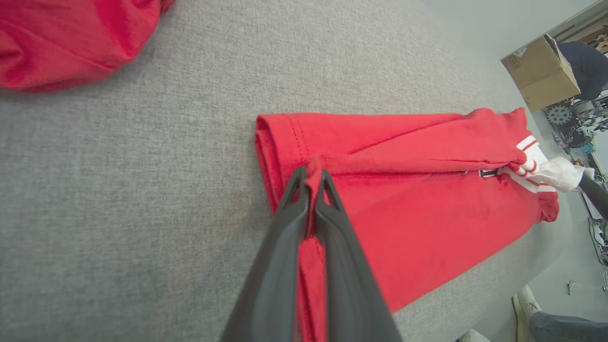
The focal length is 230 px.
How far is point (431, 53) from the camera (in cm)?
27.2
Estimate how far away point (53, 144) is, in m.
0.08
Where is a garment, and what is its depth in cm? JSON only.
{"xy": [435, 215], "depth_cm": 18.8}
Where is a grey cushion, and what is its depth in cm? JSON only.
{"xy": [136, 213], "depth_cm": 9.3}
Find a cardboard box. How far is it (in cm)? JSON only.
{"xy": [539, 69], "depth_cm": 88.6}
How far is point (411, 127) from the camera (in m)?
0.20
